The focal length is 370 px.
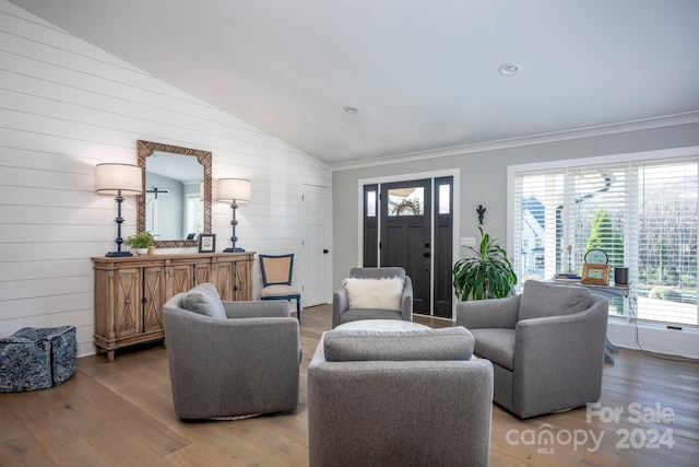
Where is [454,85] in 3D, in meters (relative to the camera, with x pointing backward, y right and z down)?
(-3.60, 1.02, -1.42)

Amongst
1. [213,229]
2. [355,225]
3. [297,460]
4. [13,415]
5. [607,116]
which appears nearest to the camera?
[297,460]

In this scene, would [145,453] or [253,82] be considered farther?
[253,82]

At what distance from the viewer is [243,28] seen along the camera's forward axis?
10.5 ft

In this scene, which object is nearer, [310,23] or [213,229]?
[310,23]

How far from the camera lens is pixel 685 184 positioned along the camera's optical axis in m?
3.68

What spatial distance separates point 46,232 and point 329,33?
316cm

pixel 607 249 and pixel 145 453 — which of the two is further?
pixel 607 249

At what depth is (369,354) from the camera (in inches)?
62.1

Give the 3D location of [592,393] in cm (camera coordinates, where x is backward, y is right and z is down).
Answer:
(-261, 170, 112)

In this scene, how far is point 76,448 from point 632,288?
16.2 feet

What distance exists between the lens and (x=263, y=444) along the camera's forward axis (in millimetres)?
2172

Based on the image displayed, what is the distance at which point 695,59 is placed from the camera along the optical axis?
2.87 metres

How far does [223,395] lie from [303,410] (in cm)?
55

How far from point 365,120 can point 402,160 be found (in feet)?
3.90

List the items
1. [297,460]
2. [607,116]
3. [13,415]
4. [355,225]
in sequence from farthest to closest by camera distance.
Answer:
[355,225] → [607,116] → [13,415] → [297,460]

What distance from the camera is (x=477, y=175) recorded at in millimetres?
4906

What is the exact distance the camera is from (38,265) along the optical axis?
346 cm

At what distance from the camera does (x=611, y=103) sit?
354cm

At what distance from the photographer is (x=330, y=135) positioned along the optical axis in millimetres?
5176

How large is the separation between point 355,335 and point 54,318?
3.43m

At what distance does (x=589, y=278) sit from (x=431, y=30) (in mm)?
2906

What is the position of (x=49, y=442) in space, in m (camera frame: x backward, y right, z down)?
(-2.19, -1.76, 1.23)
